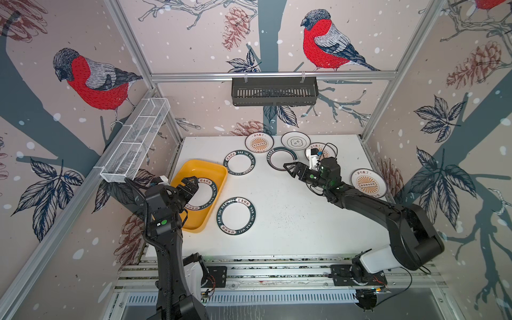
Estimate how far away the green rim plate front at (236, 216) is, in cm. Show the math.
Endpoints: (236, 196), (236, 235)
True size ≈ 18.0 cm
Apparent size = 235 - 196 = 39 px
Focal length ≈ 190 px
Distance = focal length · true size / apparent size = 190 · 18.0 / 39 = 87.7 cm
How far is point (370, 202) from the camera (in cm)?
55.1
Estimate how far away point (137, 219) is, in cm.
86.3
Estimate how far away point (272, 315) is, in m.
0.675
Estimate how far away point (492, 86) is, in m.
0.546
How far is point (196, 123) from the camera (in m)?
1.194
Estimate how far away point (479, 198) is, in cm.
59.0
